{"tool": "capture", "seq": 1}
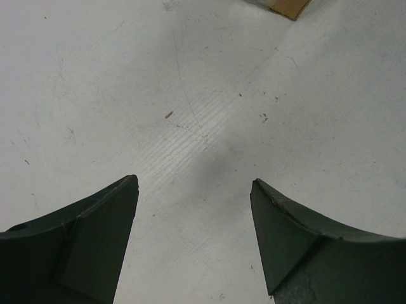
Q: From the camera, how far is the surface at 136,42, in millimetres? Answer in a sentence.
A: The photo places the surface at 136,42 at a depth of 297 mm.
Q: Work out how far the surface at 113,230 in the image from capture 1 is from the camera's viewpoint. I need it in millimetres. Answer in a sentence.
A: From where the picture was taken, the surface at 113,230 in the image from capture 1 is about 112 mm away.
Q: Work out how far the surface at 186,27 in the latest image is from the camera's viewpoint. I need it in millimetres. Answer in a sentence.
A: Relative to the camera, the surface at 186,27 in the latest image sits at a depth of 292 mm.
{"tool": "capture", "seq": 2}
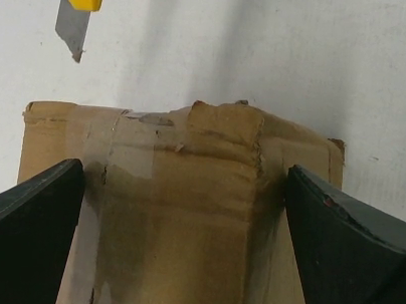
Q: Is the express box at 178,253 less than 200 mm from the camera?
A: yes
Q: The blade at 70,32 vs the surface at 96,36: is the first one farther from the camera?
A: no
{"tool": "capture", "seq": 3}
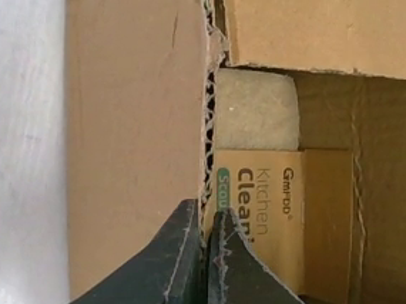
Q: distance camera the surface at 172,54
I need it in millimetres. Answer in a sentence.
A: The surface at 172,54 lies at roughly 190 mm from the camera.
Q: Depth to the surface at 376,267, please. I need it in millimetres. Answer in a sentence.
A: The surface at 376,267 appears at a camera distance of 244 mm.
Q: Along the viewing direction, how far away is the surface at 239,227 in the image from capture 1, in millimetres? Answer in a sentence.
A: The surface at 239,227 in the image from capture 1 lies at roughly 299 mm from the camera.
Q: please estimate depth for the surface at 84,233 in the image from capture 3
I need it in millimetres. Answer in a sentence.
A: By my estimate, the surface at 84,233 in the image from capture 3 is 269 mm from the camera.
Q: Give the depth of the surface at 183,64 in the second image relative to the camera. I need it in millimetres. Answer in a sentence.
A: The distance between the camera and the surface at 183,64 in the second image comes out to 291 mm.
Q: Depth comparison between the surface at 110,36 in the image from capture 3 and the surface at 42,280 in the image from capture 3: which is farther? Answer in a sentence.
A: Between the surface at 110,36 in the image from capture 3 and the surface at 42,280 in the image from capture 3, the object deeper in the scene is the surface at 42,280 in the image from capture 3.
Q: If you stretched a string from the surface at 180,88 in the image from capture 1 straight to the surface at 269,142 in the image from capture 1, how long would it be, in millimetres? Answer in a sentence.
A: The estimated distance from the surface at 269,142 in the image from capture 1 to the surface at 180,88 in the image from capture 1 is 123 mm.
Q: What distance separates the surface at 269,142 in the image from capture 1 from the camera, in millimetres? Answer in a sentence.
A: The surface at 269,142 in the image from capture 1 sits 292 mm from the camera.
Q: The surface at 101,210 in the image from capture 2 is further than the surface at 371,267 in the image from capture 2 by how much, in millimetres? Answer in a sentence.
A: The depth of the surface at 101,210 in the image from capture 2 exceeds that of the surface at 371,267 in the image from capture 2 by 65 mm.
